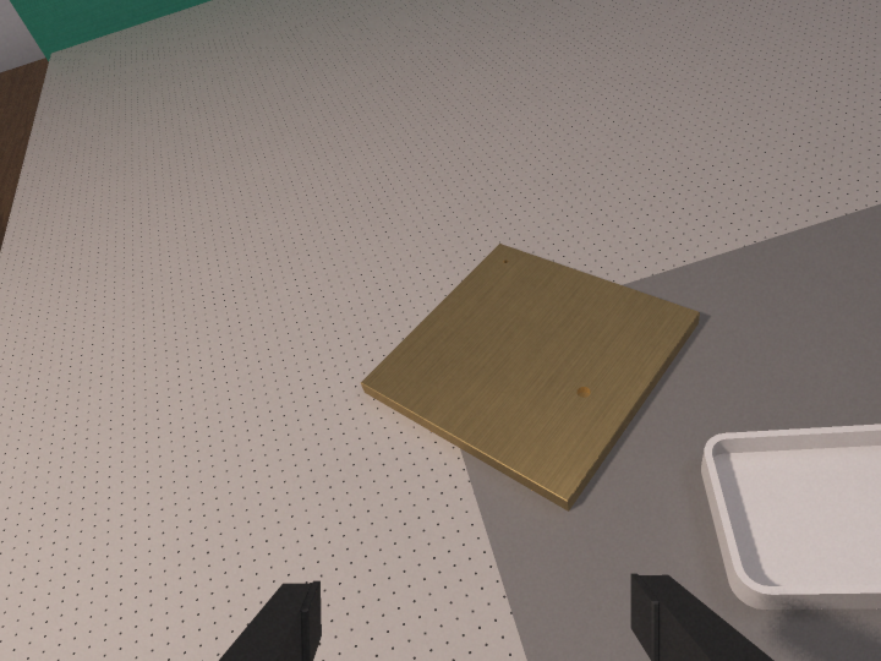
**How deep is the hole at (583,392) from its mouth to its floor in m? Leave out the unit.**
0.005

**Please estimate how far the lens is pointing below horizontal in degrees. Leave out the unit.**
45

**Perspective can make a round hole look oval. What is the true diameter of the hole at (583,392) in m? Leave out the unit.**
0.008

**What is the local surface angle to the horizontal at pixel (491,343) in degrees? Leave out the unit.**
0

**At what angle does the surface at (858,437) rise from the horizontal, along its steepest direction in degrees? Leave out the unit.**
89

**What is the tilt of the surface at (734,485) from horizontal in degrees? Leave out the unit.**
0

